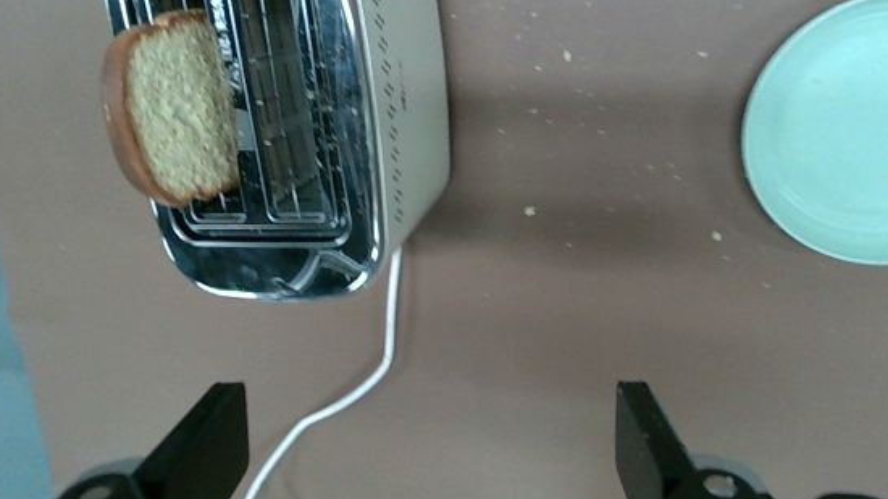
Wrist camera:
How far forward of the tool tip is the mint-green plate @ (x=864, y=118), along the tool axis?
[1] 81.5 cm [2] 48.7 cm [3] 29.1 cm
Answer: 3
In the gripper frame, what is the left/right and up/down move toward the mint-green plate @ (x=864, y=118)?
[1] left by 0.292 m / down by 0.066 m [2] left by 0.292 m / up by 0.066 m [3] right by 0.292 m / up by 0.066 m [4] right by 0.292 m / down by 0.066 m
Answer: 3
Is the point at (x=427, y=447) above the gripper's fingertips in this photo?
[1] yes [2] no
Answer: 2
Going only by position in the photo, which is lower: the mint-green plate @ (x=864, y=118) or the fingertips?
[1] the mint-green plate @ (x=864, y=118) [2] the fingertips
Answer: 2
